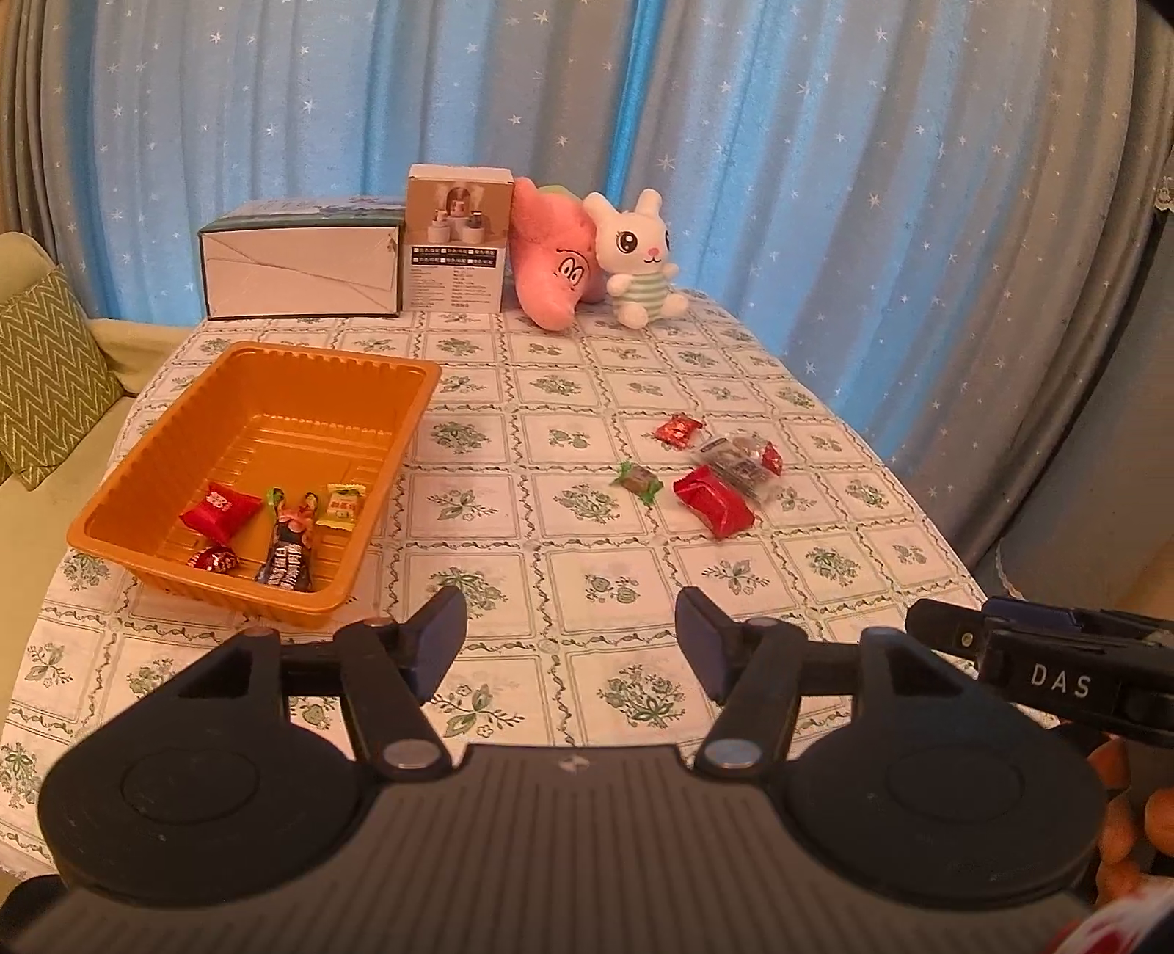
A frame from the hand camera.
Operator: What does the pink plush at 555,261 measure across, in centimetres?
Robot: Approximately 11.2 centimetres
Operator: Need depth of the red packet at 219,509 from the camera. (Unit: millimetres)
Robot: Approximately 328 millimetres
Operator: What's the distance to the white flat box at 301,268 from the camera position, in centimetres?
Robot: Approximately 59.2 centimetres
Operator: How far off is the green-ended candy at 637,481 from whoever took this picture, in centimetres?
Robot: Approximately 45.6 centimetres
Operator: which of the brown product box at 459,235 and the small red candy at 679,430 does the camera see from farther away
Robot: The brown product box
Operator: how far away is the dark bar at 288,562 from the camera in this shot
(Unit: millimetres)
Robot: Approximately 318 millimetres
